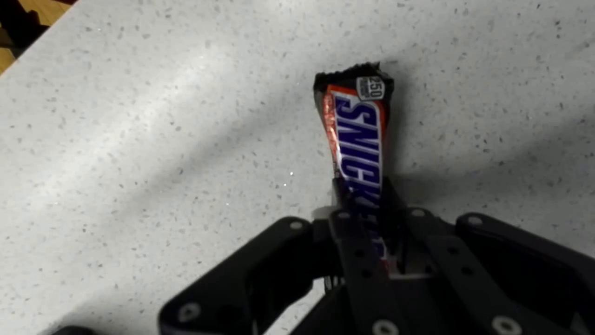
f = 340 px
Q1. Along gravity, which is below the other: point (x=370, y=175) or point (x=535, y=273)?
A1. Point (x=370, y=175) is lower.

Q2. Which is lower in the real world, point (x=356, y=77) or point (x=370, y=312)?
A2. It's point (x=356, y=77).

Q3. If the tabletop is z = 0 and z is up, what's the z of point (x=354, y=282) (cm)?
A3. It's 9.9 cm up.

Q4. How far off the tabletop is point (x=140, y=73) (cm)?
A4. Its height is 0.0 cm.

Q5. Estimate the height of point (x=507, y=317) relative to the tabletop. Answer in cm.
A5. It's 10.9 cm up.

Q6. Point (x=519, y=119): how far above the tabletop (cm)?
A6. It's 0.0 cm up.

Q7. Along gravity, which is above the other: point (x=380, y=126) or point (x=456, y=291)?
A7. It's point (x=456, y=291).

